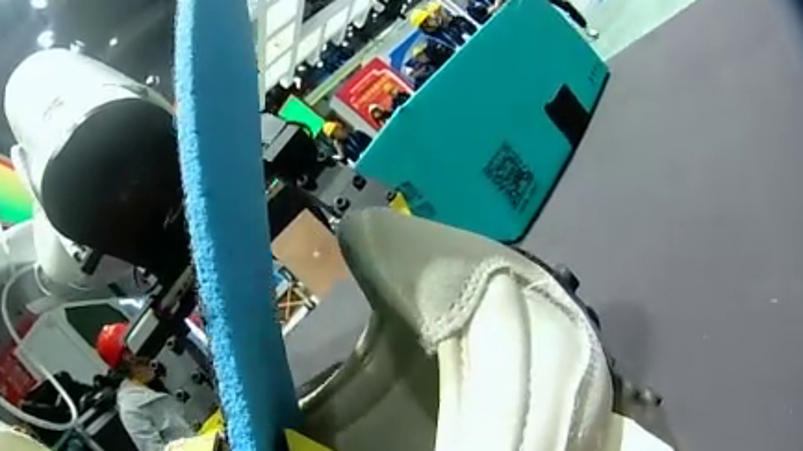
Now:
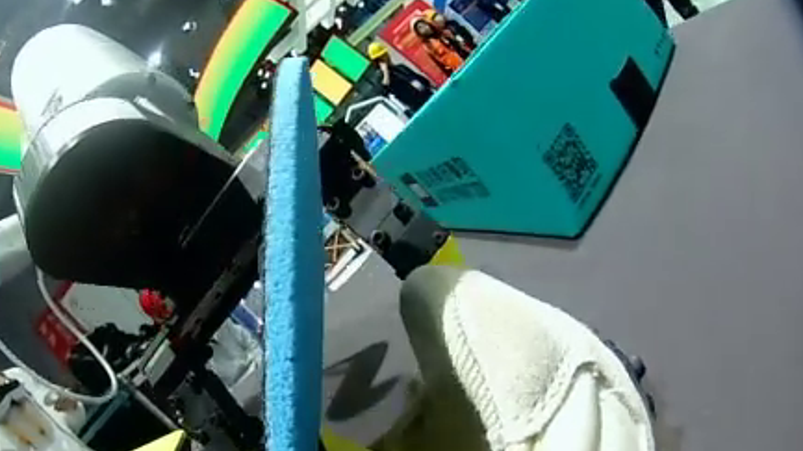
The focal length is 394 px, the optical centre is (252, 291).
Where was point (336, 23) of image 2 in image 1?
[295, 82]
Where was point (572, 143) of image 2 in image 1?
[509, 159]
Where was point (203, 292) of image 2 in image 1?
[182, 268]
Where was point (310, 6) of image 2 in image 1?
[270, 65]
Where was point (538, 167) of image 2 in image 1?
[479, 180]
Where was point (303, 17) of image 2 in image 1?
[263, 76]
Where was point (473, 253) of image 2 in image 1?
hidden
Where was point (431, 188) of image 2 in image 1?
hidden
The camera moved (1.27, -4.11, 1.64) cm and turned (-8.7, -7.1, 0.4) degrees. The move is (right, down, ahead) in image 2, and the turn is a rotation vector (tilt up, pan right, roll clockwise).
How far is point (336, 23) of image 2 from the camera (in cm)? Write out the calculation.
Match in image 1: (295, 82)
Lens distortion: too large to triangulate
Depth ~ 667.8 cm
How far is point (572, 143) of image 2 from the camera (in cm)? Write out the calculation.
Match in image 1: (509, 159)
Lens distortion: too large to triangulate
Depth ~ 19.1 cm
